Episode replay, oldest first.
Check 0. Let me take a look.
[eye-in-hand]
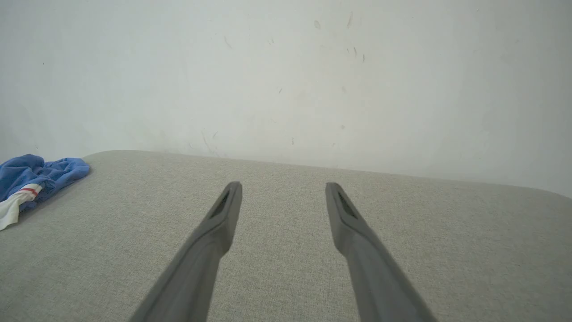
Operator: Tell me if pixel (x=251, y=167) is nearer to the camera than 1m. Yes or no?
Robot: yes
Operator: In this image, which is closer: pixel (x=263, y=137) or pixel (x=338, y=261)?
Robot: pixel (x=338, y=261)
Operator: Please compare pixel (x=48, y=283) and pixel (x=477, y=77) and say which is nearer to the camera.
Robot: pixel (x=48, y=283)
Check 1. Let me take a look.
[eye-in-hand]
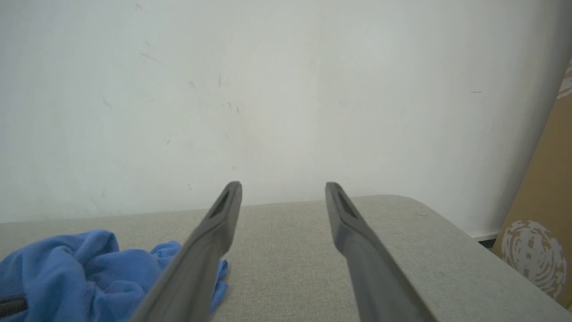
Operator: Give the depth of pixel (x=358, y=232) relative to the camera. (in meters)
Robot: about 0.075m
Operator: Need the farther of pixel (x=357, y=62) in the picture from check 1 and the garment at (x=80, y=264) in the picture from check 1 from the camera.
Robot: pixel (x=357, y=62) in the picture from check 1
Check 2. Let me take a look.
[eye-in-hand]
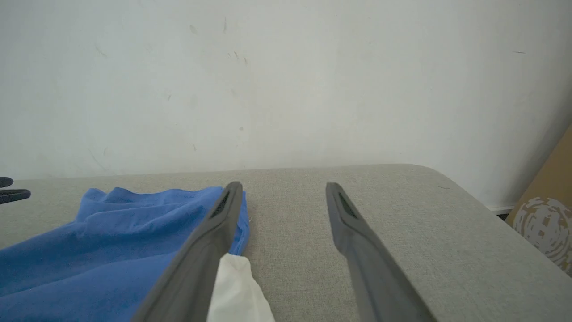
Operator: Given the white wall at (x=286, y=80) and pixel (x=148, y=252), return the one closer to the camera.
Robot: pixel (x=148, y=252)
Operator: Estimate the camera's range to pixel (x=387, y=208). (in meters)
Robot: about 0.333m
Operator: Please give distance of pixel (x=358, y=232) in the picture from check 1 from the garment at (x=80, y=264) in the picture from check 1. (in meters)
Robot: about 0.218m
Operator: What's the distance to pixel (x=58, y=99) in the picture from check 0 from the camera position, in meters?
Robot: about 0.696m
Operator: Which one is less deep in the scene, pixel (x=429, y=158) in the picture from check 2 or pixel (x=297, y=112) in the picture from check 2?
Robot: pixel (x=297, y=112) in the picture from check 2
